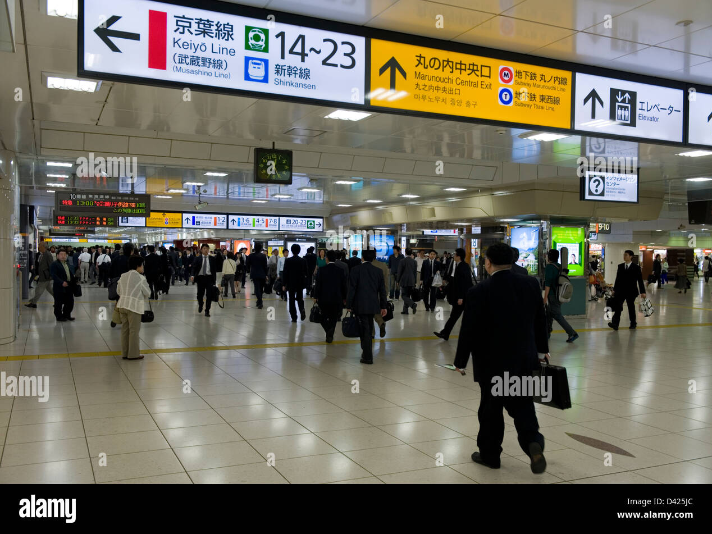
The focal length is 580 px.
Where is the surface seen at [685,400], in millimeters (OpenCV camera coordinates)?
(3522, 1429, 6223)

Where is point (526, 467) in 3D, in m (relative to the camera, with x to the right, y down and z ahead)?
(1.21, 1.42, 4.12)

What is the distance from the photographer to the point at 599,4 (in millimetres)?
4434

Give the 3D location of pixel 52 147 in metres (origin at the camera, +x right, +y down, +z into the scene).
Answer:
(-5.04, -1.98, 9.66)

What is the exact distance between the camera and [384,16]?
4527 mm

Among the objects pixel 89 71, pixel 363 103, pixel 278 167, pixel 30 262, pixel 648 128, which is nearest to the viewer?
pixel 89 71

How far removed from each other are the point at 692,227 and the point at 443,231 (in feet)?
58.5

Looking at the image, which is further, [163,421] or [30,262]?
[30,262]

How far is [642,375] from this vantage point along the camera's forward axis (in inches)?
294

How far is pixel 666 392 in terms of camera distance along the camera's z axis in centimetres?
655

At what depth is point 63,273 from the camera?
1249 cm

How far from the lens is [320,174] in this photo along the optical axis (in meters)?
12.7

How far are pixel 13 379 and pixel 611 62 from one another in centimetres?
726

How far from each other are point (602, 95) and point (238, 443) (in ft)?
15.1

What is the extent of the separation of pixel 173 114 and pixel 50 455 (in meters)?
4.17

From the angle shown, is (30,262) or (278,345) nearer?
(278,345)

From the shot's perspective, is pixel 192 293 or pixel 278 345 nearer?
pixel 278 345

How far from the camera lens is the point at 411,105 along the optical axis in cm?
476

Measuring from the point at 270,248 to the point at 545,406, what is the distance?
29.5m

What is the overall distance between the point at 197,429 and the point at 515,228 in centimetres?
1333

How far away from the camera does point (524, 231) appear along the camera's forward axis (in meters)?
16.3

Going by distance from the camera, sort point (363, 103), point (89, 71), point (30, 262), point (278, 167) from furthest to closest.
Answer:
1. point (30, 262)
2. point (278, 167)
3. point (363, 103)
4. point (89, 71)

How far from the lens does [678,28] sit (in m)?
4.87
